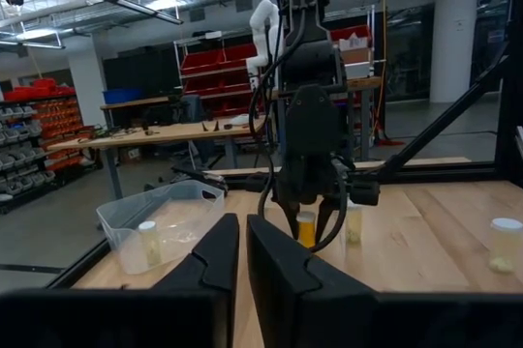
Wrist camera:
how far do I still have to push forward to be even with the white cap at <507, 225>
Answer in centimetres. 22.6
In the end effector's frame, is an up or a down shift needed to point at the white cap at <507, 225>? down
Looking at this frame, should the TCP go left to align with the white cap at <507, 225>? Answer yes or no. no
